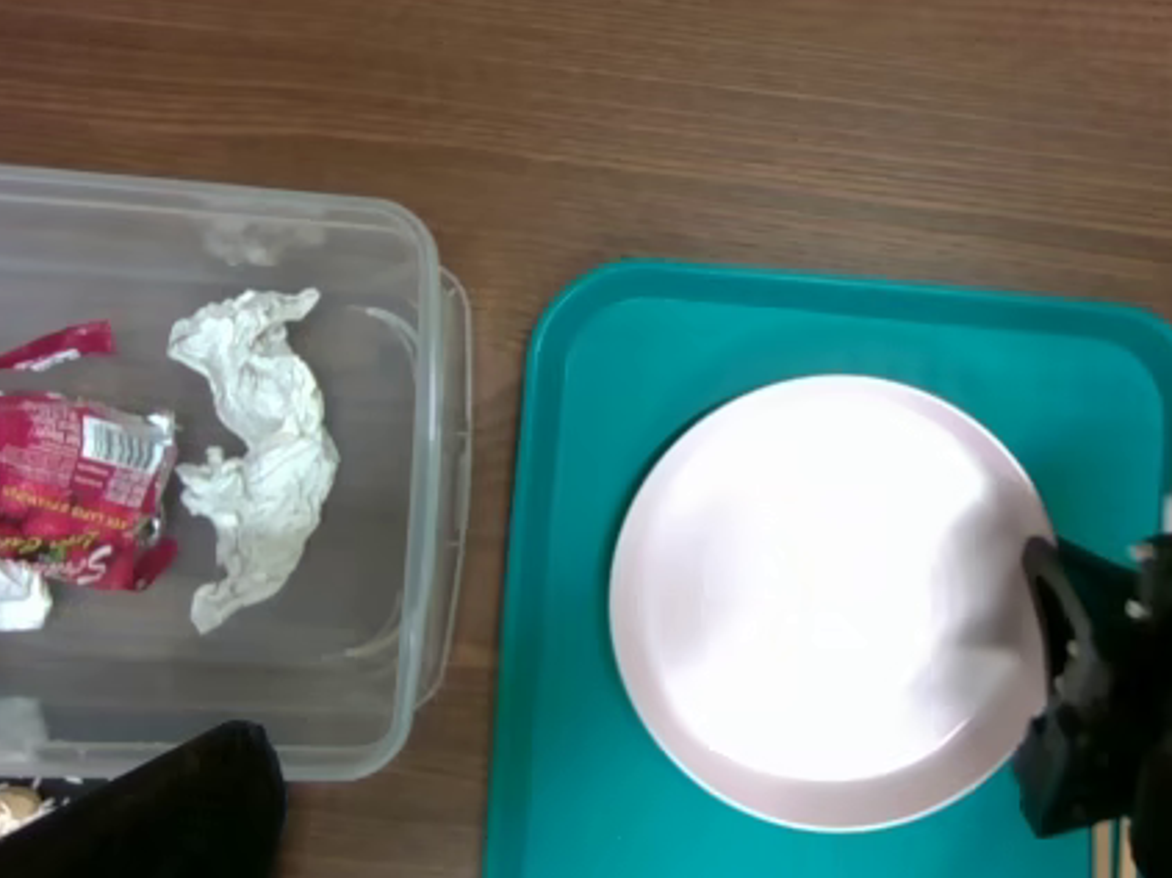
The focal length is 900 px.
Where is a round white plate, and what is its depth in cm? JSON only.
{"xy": [829, 635], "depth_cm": 39.2}
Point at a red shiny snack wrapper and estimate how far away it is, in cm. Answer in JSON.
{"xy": [34, 466], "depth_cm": 35.0}
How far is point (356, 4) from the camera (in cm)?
39.2
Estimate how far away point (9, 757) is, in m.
0.292
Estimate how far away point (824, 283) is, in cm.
38.9
